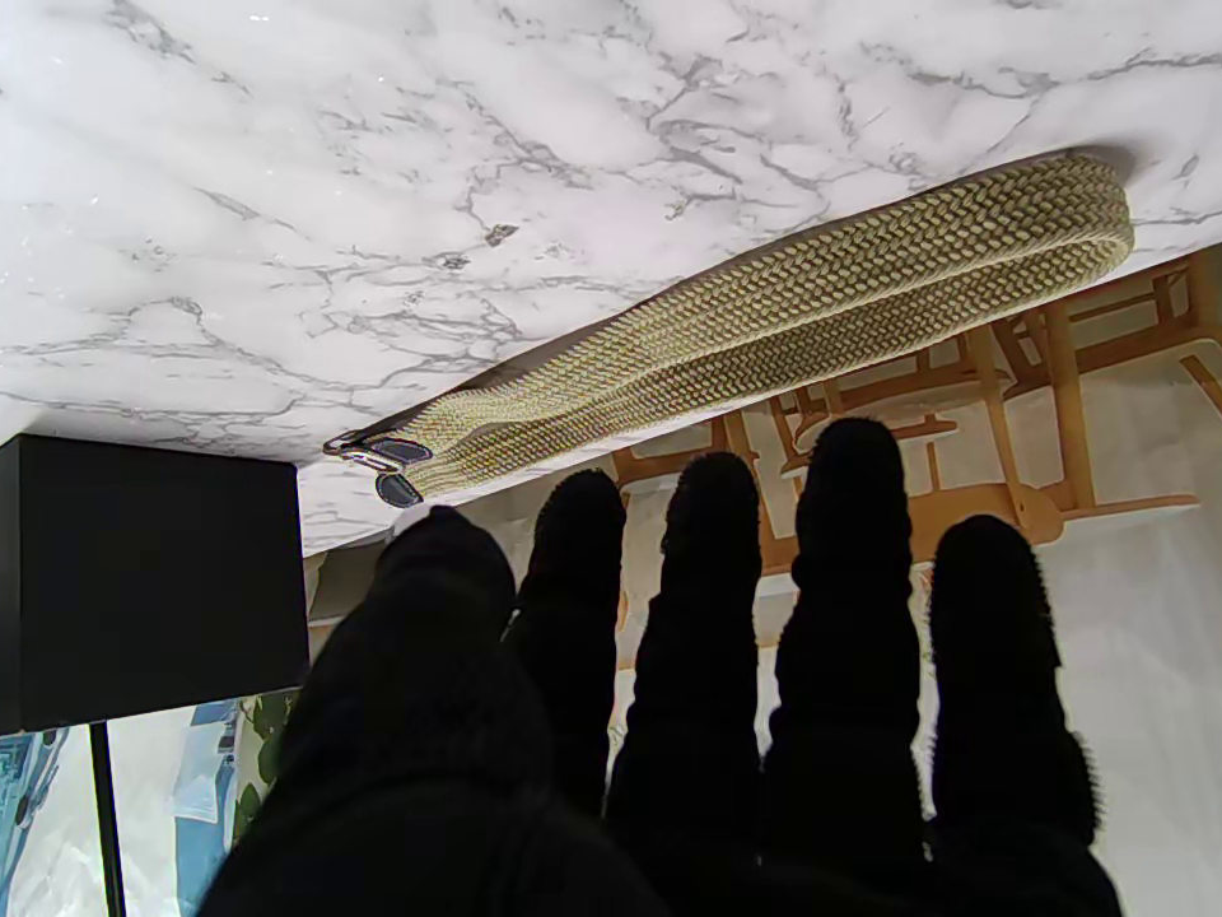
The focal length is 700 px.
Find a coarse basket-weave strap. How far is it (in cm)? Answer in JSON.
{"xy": [850, 294], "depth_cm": 28.1}
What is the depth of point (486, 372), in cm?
36.7
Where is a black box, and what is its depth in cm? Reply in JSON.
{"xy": [115, 549], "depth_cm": 36.6}
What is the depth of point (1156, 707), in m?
0.50
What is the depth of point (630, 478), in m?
0.71
